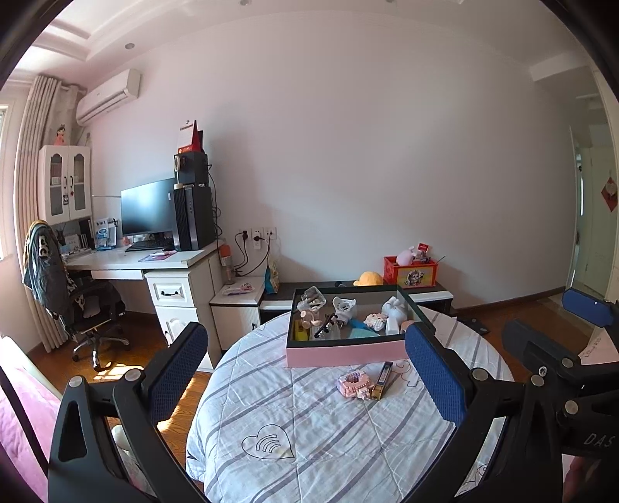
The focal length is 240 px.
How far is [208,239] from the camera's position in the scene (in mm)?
1387

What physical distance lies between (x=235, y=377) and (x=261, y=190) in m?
1.306

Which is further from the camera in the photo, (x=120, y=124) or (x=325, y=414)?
(x=120, y=124)

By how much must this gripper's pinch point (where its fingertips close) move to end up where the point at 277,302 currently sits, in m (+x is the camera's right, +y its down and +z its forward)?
(-0.154, 0.239, 1.214)

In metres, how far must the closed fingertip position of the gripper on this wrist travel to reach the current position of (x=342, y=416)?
0.247

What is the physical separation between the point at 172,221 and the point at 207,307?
536 millimetres

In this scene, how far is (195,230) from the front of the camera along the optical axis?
123.1 centimetres

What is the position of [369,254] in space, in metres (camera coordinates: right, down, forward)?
(0.440, -0.004, 1.573)

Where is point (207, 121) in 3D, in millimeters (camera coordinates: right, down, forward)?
(-685, -940, 1386)

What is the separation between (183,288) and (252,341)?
0.799 m

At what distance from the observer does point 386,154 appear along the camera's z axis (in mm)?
1419

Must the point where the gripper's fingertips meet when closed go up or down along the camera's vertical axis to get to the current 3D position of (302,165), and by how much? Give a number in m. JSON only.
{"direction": "up", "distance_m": 0.609}

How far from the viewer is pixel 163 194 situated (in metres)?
1.357

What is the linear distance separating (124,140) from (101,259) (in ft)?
3.329

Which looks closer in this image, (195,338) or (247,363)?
(195,338)

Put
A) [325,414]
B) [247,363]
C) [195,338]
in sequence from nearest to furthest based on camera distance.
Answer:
[195,338]
[325,414]
[247,363]

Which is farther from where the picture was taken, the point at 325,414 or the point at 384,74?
the point at 384,74

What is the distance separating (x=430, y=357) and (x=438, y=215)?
171.3cm

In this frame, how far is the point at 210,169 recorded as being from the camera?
1457mm

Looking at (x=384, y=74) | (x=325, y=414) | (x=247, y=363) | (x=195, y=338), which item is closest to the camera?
(x=195, y=338)

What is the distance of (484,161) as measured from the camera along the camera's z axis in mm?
1380

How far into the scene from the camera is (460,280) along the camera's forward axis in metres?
1.602

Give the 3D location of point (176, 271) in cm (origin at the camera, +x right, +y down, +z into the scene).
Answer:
(-64.5, 8.1, 107.5)

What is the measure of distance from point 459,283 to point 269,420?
6.089 ft

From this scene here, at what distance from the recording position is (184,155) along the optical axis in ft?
3.871

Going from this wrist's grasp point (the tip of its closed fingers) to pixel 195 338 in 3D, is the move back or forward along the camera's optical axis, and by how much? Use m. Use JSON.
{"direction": "back", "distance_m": 0.038}

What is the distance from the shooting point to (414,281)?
1391mm
